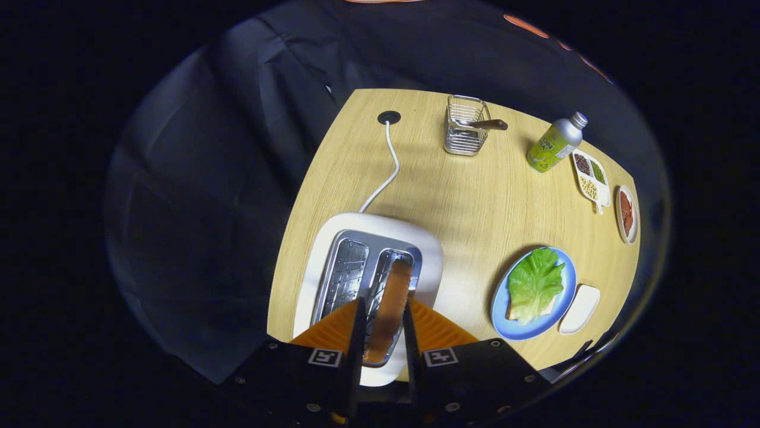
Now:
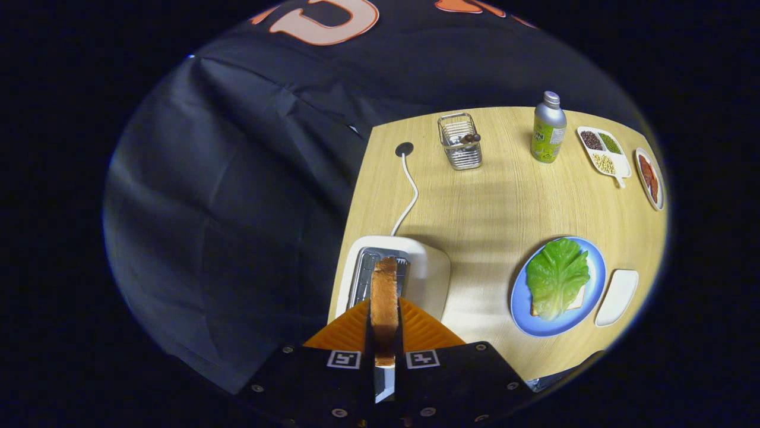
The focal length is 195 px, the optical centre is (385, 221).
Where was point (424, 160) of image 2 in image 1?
[411, 134]
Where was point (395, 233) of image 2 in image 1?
[365, 210]
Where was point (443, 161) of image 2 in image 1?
[434, 140]
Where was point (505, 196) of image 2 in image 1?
[495, 192]
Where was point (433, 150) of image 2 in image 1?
[424, 126]
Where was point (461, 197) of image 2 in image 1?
[448, 182]
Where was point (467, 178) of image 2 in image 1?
[458, 164]
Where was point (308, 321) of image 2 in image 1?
[245, 304]
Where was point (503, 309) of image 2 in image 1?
[480, 309]
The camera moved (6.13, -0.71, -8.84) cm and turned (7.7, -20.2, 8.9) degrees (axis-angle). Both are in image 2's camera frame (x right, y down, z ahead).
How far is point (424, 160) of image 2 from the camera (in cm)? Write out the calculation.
Same point in image 1: (411, 134)
Lens distortion: too large to triangulate
Estimated depth ~ 45.4 cm
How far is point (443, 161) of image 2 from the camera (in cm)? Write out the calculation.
Same point in image 1: (434, 140)
Lens distortion: too large to triangulate
Estimated depth ~ 42.5 cm
